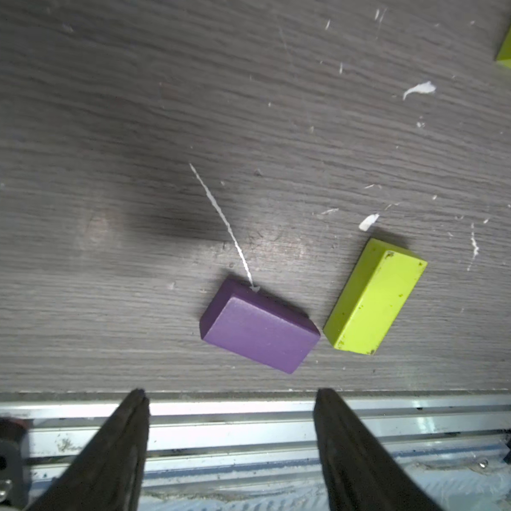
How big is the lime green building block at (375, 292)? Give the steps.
True size ~ 6.1 cm
Edges: (345, 350), (400, 248)
Size in the image = sqrt((400 - 345)**2 + (350 - 248)**2) = 116 px
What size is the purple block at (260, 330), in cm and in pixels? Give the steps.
True size ~ 6.1 cm
Edges: (209, 304), (306, 355)
Size in the image = sqrt((306 - 209)**2 + (355 - 304)**2) = 110 px
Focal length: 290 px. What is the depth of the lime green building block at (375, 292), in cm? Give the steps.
Distance from the camera = focal length * true size / size in the image = 290 * 6.1 / 116 = 15.2 cm
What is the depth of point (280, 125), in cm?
12.4
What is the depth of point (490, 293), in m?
0.19
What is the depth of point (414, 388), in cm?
21.6
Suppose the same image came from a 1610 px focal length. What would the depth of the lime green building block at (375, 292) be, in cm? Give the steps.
Distance from the camera = focal length * true size / size in the image = 1610 * 6.1 / 116 = 84.7 cm
